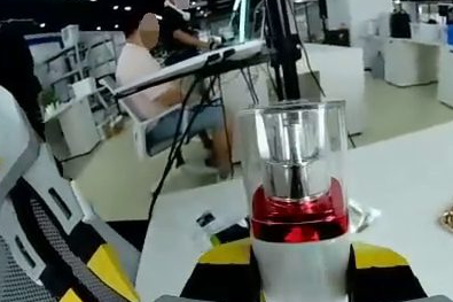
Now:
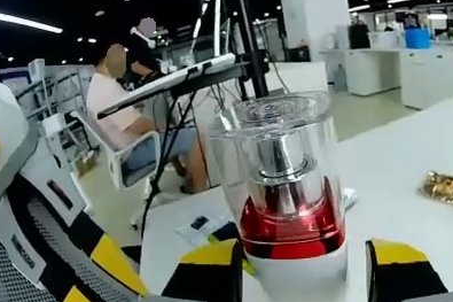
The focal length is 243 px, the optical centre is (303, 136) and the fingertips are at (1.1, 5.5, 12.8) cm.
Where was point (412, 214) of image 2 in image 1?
[427, 247]
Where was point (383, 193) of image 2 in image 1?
[402, 217]
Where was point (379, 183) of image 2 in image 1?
[399, 202]
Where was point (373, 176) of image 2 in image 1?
[394, 192]
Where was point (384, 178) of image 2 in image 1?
[406, 198]
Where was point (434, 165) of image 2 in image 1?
out of view
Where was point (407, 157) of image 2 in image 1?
[434, 176]
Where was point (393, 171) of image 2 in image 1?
[417, 191]
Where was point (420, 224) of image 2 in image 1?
[433, 261]
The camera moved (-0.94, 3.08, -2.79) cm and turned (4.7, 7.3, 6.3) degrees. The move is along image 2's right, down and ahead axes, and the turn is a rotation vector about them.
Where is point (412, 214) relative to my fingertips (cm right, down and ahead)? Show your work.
Match in image 1: (427, 247)
Lens distortion: too large to triangulate
Estimated depth ~ 23.4 cm
Right of the camera ~ 11.7 cm
Down from the camera ~ 8.4 cm
Offset = (right, down, depth) - fingertips = (11.7, 8.4, 23.4) - (1.1, 5.5, 12.8) = (10.6, 2.9, 10.6) cm
Between the fingers? no
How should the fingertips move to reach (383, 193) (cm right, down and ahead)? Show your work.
Match in image 1: (402, 217)
Lens distortion: too large to triangulate
Estimated depth ~ 28.0 cm
Right of the camera ~ 9.7 cm
Down from the camera ~ 7.0 cm
Offset = (right, down, depth) - fingertips = (9.7, 7.0, 28.0) - (1.1, 5.5, 12.8) = (8.6, 1.5, 15.2) cm
Between the fingers? no
